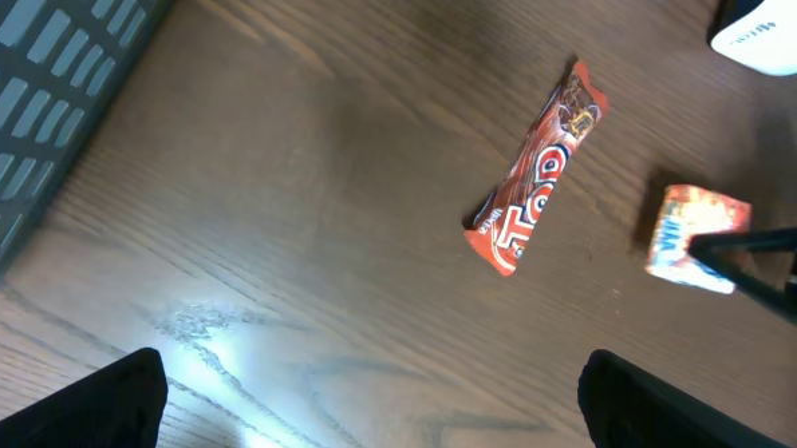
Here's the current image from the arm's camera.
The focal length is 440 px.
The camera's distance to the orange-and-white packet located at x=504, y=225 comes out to thirty-three centimetres.
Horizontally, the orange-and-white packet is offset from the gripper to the right.
